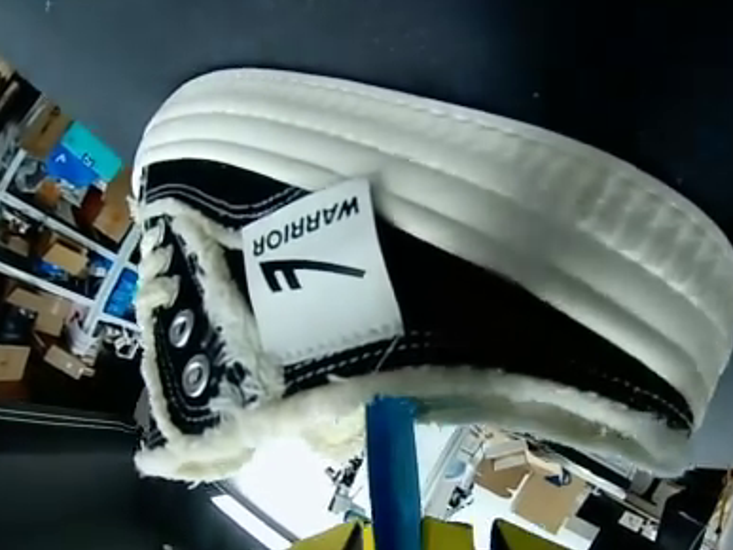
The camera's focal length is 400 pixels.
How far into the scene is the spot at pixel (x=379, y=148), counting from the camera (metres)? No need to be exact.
0.09 metres
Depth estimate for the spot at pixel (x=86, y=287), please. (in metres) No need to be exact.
2.41 metres
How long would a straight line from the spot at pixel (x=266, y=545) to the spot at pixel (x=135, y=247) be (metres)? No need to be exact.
2.67 metres
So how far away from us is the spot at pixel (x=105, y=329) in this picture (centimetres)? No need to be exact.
275 centimetres
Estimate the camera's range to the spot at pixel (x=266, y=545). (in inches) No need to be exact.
111 inches
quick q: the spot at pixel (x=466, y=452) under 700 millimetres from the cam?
no
